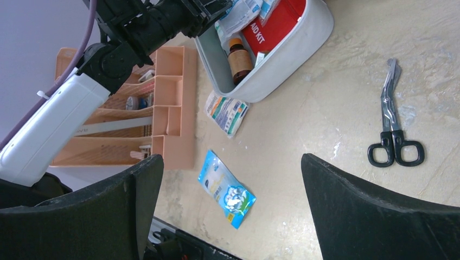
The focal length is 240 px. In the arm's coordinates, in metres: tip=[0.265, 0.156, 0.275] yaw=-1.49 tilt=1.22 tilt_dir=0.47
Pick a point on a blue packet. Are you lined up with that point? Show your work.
Blue packet: pixel (235, 200)
Where the gripper would land, going straight down: (369, 164)
Error right in the image ≈ -0.253 m
Error up in the image ≈ -0.067 m
Image right, in the arm's axes = (cos(yaw), sin(yaw)) = (cos(-1.49), sin(-1.49)) = (0.081, -0.997)
Image up, in the arm's axes = (-sin(yaw), cos(yaw)) = (0.997, 0.081)
Move = error right * image right + error up * image up = -0.253 * (0.081, -0.997) + (-0.067) * (0.997, 0.081) = (-0.087, 0.247) m
Goal = tip + move = (0.265, 0.156) + (-0.087, 0.247) = (0.178, 0.403) m
Distance to move = sqrt((-0.087)^2 + 0.247^2) = 0.262 m
Lined up (within 0.02 m)? 0.262 >= 0.02, so no
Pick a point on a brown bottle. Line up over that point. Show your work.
Brown bottle: pixel (240, 62)
Where the gripper would land, going straight down: (369, 164)
Error right in the image ≈ -0.194 m
Error up in the image ≈ 0.201 m
Image right, in the arm's axes = (cos(yaw), sin(yaw)) = (cos(-1.49), sin(-1.49)) = (0.081, -0.997)
Image up, in the arm's axes = (-sin(yaw), cos(yaw)) = (0.997, 0.081)
Move = error right * image right + error up * image up = -0.194 * (0.081, -0.997) + 0.201 * (0.997, 0.081) = (0.185, 0.210) m
Goal = tip + move = (0.265, 0.156) + (0.185, 0.210) = (0.450, 0.366) m
Distance to move = sqrt(0.185^2 + 0.210^2) = 0.280 m
Already lined up (within 0.02 m)? 0.280 >= 0.02, so no
